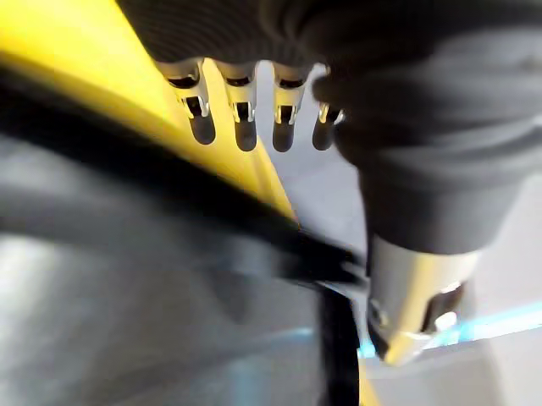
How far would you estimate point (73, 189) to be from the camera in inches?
3.81

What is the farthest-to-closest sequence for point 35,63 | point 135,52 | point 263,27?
1. point 135,52
2. point 35,63
3. point 263,27

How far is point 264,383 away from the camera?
146 mm

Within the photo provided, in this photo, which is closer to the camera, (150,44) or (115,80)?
(150,44)

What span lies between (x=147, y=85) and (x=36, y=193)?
104 millimetres

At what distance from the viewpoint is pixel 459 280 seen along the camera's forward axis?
7.4cm

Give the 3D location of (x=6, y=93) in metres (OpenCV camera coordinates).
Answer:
(-0.095, -0.041, 0.088)

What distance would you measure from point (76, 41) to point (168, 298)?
13.2 cm

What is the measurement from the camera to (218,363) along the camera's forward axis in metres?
0.124

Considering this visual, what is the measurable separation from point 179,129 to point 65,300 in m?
0.126

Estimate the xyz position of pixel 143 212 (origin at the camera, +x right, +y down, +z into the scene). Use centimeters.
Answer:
(-6.1, 0.1, 11.6)

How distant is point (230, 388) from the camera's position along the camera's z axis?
12.7cm

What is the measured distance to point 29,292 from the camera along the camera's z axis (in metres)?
0.074

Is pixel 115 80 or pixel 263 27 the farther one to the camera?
pixel 115 80

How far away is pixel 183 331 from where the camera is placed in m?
0.114

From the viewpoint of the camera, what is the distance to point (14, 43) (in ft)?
0.323

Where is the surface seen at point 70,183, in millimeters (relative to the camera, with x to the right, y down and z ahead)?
(-78, -10, 97)

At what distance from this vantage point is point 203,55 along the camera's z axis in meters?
0.083

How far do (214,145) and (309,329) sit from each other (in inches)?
6.36

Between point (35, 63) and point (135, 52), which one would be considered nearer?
point (35, 63)

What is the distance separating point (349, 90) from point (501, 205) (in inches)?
1.81

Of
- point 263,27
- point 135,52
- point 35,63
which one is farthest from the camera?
point 135,52

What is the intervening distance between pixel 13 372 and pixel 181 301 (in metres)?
0.058
